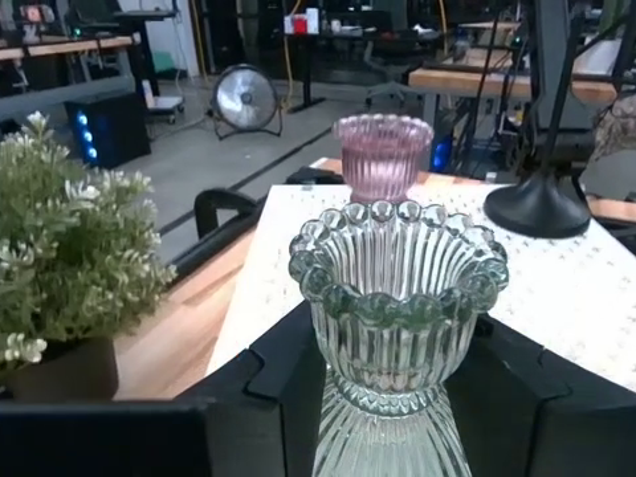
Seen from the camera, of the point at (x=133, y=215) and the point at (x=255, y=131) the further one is the point at (x=255, y=131).
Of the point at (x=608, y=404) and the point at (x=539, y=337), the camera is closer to the point at (x=608, y=404).
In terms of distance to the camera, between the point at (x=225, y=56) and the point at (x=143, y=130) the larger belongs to the point at (x=225, y=56).
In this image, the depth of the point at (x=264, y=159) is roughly 3.39 meters.
